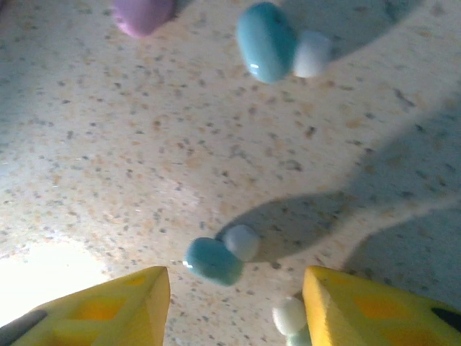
Which word wrongly describes where the whitish mint earbud at (290, 316) is relative to the light blue earbud at (215, 261), right or left?
A. right B. left
B. left
Is there more horizontal room between the pink-purple earbud at (142, 13) and the left edge of the photo than between it and the right edge?
A. yes B. no
B. no
Which of the pink-purple earbud at (142, 13) or the whitish mint earbud at (290, 316) has the larger y coordinate if y increases upward in the image?
A. the whitish mint earbud B. the pink-purple earbud
B. the pink-purple earbud
Spin the picture half a turn in its own plane. Which side of the light blue earbud at (215, 261) is the whitish mint earbud at (290, 316) on then, left or right?
A. left B. right
A. left
